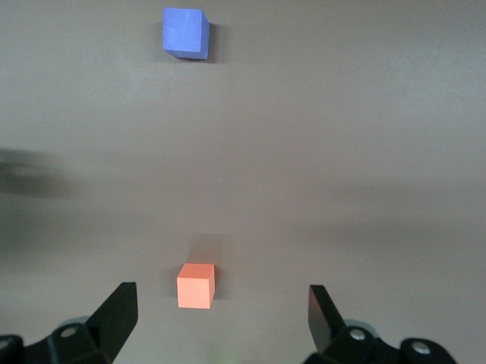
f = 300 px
Query: I need the width of the orange block at x=196, y=277.
Result: 7.1 centimeters
Query: Which is nearest the camera out of the orange block at x=196, y=277 and the blue block at x=186, y=26?
Result: the blue block
